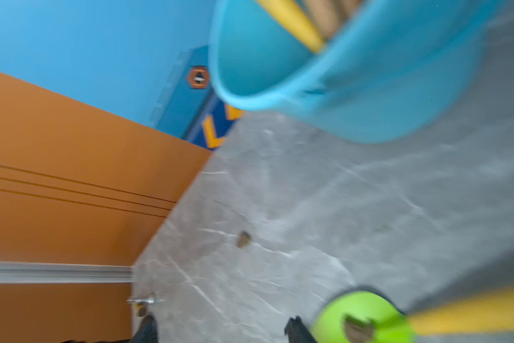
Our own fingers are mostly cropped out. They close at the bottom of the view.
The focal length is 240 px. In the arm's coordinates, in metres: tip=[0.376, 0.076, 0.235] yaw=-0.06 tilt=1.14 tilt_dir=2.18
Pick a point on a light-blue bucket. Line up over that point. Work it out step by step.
Light-blue bucket: at (402, 26)
Going straight down, the gripper lands at: (424, 308)
Error right in the picture: about 0.063 m (measured in the arm's xy plane; from this camera angle, the point appears left of the landing spot)
Error up in the picture: about 0.151 m
Picture right, in the arm's axes = (cos(yaw), sin(yaw)) = (cos(-0.06), sin(-0.06)) = (0.998, -0.060)
Picture up, in the arm's axes = (-sin(yaw), cos(yaw)) = (0.060, 0.998)
Move = error right * picture right + error up * picture up = 0.063 * (0.998, -0.060) + 0.151 * (0.060, 0.998) = (0.072, 0.147) m
Target = tip + move = (0.376, 0.076) + (0.072, 0.147) = (0.448, 0.223) m
Length of the move = sqrt(0.072^2 + 0.147^2) = 0.164 m
Lined up before the move (within 0.02 m)? 0.164 >= 0.02, so no
